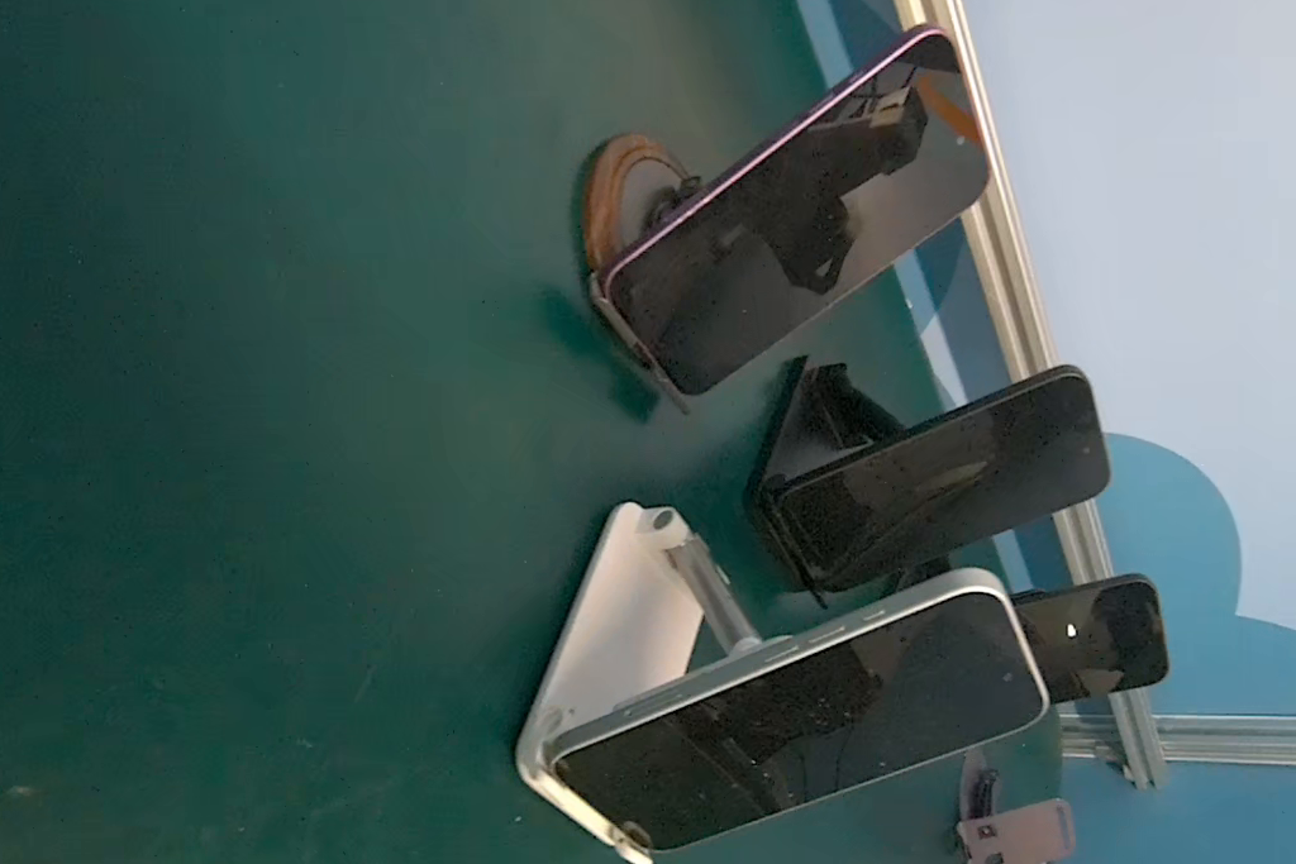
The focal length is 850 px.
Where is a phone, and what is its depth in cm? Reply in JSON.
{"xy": [876, 170], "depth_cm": 29.7}
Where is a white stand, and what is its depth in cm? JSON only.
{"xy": [656, 586], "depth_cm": 32.6}
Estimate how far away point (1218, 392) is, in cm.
61.9
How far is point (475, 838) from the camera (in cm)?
25.7
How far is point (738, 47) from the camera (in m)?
0.44
